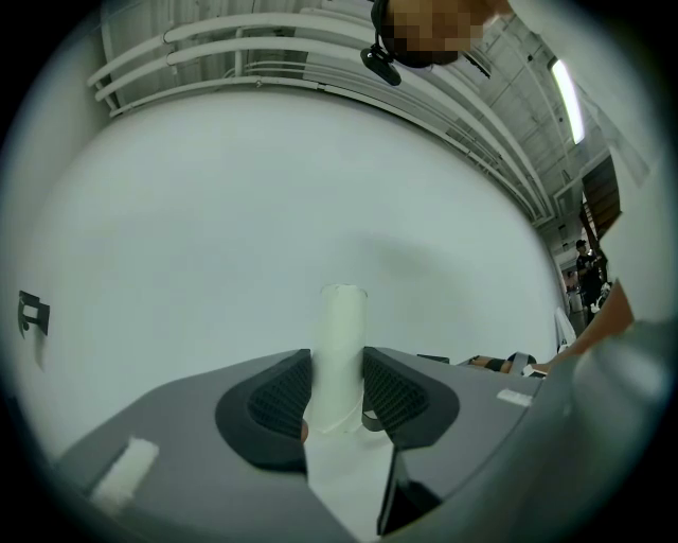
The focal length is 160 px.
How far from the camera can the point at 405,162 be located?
61.7cm

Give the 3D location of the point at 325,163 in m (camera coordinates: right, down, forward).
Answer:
(-0.041, -0.331, 0.447)

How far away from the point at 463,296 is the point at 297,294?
1.563 feet

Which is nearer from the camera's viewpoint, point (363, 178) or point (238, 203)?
point (238, 203)

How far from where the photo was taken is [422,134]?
3.145 ft

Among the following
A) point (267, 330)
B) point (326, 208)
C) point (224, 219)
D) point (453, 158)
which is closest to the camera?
point (267, 330)

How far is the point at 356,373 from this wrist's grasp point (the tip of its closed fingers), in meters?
0.03

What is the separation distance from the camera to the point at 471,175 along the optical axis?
0.99 meters

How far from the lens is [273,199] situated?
1.118 feet

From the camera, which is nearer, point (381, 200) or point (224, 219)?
point (224, 219)

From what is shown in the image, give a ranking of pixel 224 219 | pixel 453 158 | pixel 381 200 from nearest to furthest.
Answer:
pixel 224 219 → pixel 381 200 → pixel 453 158

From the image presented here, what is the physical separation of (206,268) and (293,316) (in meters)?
0.19

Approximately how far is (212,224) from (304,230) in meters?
0.20

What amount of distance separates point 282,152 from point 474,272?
0.77 meters

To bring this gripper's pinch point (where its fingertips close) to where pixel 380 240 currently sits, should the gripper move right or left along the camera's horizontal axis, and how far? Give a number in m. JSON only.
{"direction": "right", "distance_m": 0.096}

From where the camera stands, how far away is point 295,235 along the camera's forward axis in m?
0.32

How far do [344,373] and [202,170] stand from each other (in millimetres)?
556

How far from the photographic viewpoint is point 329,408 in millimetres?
100

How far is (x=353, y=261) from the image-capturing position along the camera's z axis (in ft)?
1.12

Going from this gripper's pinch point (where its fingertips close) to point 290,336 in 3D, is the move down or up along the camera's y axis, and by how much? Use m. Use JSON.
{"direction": "down", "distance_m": 0.061}

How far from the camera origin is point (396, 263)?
1.229 feet

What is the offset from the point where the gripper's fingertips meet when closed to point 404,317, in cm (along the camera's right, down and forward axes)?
(13.5, 5.3, 21.8)

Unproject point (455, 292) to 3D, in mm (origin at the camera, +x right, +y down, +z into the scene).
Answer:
(341, 67, 407)

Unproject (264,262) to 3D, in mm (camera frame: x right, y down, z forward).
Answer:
(-140, -13, 283)

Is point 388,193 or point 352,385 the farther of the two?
point 388,193

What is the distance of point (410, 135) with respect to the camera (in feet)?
2.79

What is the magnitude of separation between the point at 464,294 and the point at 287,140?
0.77 m
